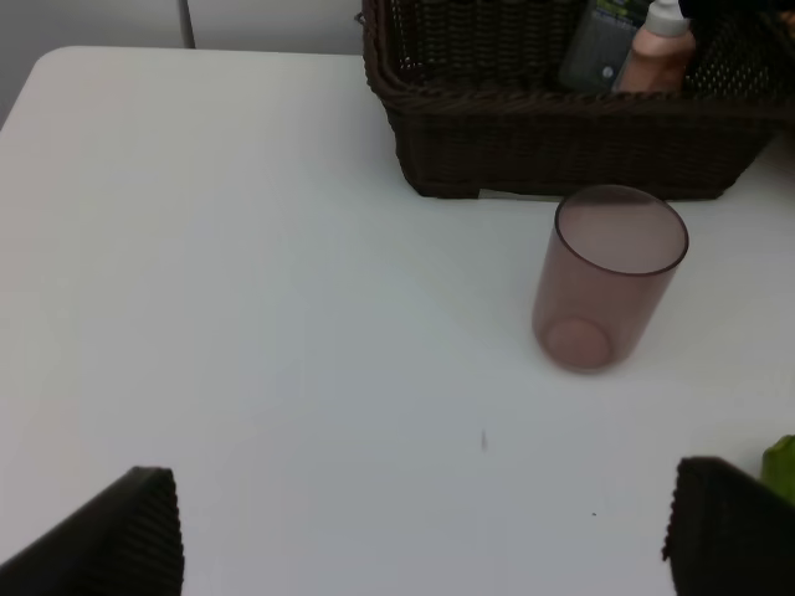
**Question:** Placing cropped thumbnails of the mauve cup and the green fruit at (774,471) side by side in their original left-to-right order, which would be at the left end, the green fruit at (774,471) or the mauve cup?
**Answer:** the mauve cup

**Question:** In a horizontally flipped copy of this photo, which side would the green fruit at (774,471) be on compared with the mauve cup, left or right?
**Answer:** left

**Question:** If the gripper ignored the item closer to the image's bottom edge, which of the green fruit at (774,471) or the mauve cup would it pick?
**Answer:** the mauve cup

